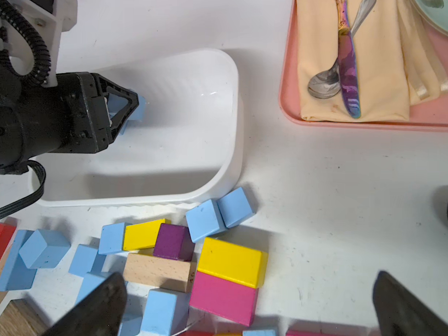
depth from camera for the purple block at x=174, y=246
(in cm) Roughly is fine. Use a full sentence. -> Measured from the camera, the purple block at x=174, y=246 is 24 cm away.
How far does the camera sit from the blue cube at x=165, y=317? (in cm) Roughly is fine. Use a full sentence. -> The distance between the lens and the blue cube at x=165, y=317 is 22 cm.
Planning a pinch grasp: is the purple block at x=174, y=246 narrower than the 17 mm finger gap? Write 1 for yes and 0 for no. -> 0
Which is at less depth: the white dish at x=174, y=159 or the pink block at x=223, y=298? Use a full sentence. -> Between the white dish at x=174, y=159 and the pink block at x=223, y=298, the one that comes first in depth is the pink block.
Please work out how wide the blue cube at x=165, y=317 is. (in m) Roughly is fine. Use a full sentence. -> The estimated width of the blue cube at x=165, y=317 is 0.04 m.
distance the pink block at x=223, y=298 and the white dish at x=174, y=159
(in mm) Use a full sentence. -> The Euclidean distance from the pink block at x=223, y=298 to the white dish at x=174, y=159 measures 158 mm.
